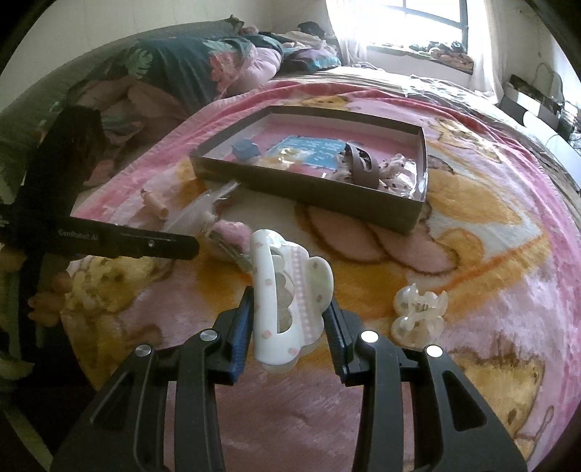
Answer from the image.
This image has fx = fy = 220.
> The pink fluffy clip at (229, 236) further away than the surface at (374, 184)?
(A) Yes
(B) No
(B) No
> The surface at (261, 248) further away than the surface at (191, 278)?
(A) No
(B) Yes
(A) No
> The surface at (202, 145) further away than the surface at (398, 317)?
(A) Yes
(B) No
(A) Yes
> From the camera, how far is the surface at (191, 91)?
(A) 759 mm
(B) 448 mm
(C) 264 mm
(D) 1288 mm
(B) 448 mm
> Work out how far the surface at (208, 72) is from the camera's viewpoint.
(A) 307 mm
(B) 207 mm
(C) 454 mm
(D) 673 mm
(C) 454 mm
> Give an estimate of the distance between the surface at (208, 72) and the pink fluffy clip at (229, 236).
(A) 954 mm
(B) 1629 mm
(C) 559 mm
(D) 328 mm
(C) 559 mm
